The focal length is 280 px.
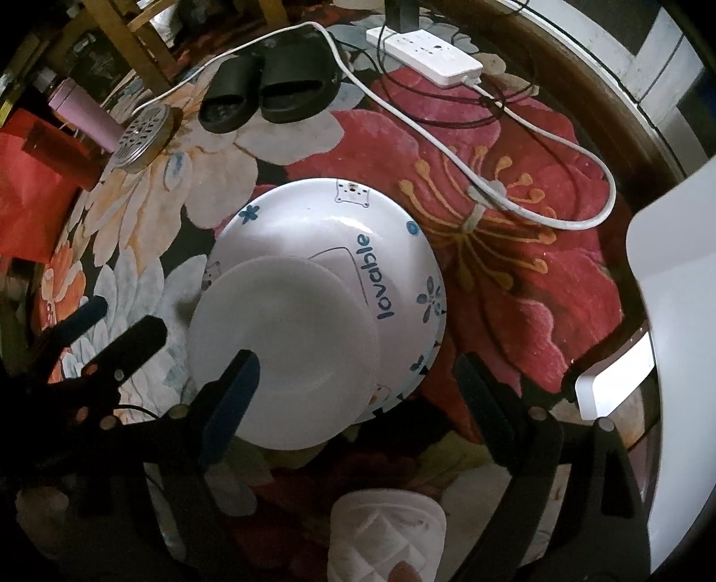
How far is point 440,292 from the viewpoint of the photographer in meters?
0.184

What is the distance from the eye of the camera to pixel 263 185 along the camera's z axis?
284 mm

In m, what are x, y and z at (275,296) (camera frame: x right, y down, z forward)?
(-0.045, 0.006, 0.156)

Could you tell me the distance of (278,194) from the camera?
20.7cm

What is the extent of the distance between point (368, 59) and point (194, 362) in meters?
0.440

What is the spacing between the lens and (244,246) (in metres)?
0.218

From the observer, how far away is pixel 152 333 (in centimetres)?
10.7

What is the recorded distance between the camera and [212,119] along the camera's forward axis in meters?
0.295

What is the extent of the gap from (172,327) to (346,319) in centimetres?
23.7

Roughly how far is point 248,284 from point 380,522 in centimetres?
21.1

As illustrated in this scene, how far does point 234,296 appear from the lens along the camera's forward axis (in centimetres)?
15.1

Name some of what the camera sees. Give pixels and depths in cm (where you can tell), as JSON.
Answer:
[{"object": "white quilted slipper", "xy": [385, 532]}, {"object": "printed bowl", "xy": [358, 233], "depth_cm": 22.7}]

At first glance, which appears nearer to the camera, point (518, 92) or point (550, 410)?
point (550, 410)

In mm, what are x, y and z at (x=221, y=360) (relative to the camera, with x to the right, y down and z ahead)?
(-80, 46, 150)

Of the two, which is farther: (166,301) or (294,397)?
(166,301)

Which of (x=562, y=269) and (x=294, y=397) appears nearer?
(x=294, y=397)

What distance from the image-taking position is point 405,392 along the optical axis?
19.3cm

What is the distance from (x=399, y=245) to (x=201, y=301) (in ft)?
0.486
